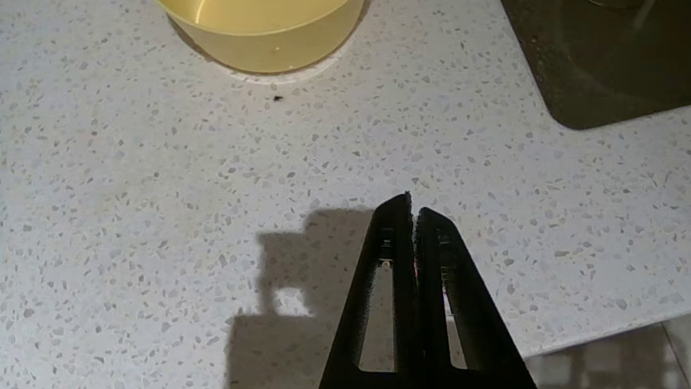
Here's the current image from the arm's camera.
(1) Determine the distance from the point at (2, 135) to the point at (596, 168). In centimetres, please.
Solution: roughly 31.0 centimetres
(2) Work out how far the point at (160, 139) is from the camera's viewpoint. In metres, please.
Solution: roughly 0.279 metres
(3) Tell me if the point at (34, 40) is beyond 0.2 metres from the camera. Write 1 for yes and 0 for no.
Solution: 1
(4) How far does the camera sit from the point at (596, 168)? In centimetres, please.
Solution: roughly 25.7 centimetres
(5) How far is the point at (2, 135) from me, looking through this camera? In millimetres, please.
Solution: roughly 285 millimetres
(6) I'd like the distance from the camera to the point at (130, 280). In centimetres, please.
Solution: roughly 24.9 centimetres
